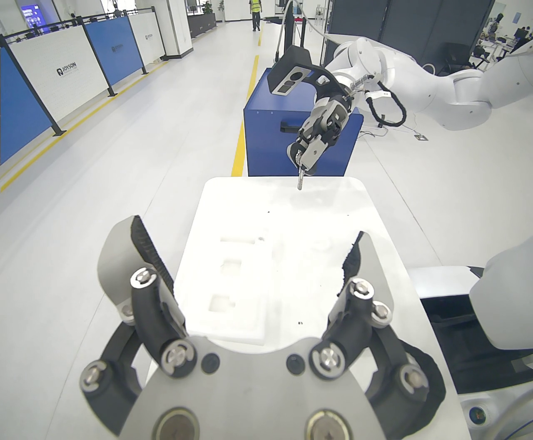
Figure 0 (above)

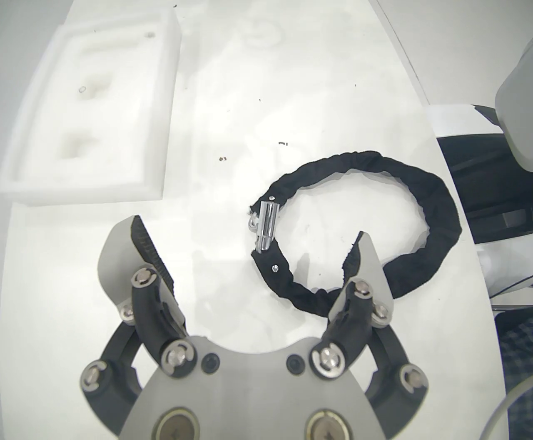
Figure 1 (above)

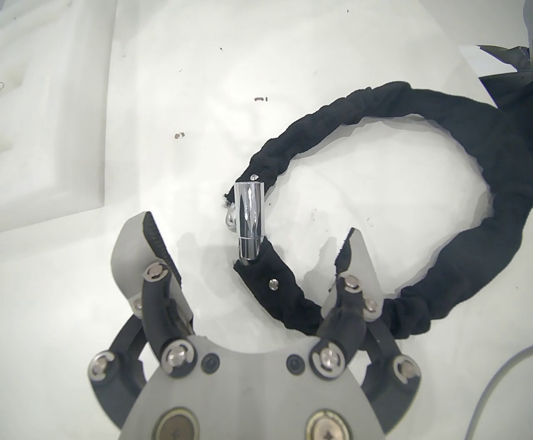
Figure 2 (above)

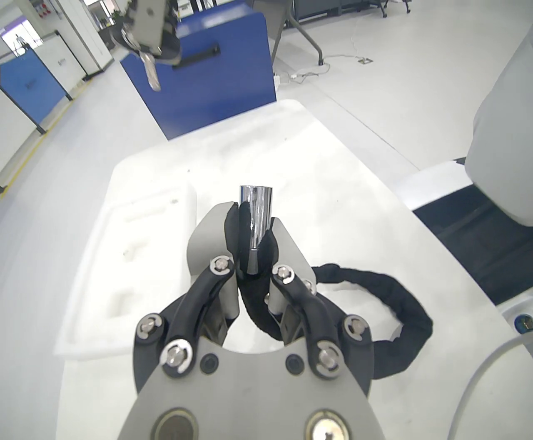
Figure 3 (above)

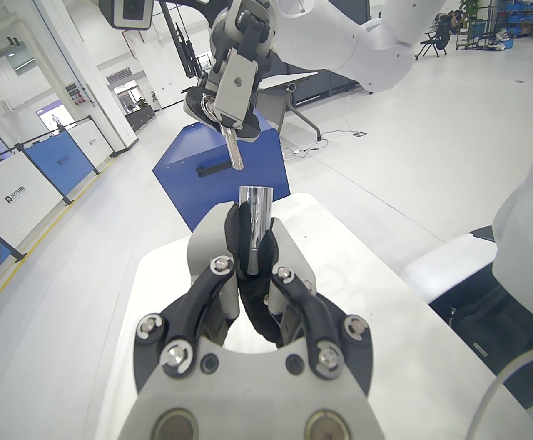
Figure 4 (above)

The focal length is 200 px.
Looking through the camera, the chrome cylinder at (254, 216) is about 0.12 m away.
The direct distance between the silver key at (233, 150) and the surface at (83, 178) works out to 5.40 m.
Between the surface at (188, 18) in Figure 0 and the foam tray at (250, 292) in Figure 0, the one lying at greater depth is the surface at (188, 18) in Figure 0.
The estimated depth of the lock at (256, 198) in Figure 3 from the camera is 0.12 m.
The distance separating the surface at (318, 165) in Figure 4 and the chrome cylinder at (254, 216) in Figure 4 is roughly 2.11 m.
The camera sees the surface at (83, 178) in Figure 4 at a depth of 4.04 m.
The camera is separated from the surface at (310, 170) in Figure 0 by 0.32 m.
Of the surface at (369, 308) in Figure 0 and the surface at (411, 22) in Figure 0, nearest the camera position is the surface at (369, 308) in Figure 0.
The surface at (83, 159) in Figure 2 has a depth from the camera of 0.16 m.
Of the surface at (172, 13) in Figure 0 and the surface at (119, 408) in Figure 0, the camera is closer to the surface at (119, 408) in Figure 0.
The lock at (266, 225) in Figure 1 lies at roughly 0.20 m from the camera.
